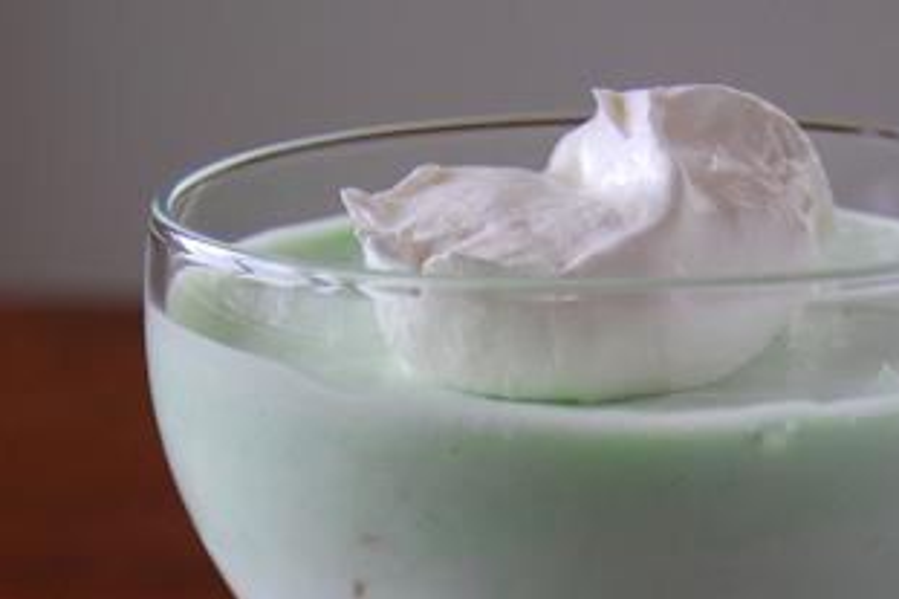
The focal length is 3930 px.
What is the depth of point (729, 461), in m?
0.328
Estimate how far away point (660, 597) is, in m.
0.333
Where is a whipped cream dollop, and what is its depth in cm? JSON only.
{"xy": [602, 230], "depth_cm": 33.6}
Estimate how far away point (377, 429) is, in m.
0.332
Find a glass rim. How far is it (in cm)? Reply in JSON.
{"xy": [816, 279], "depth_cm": 32.6}
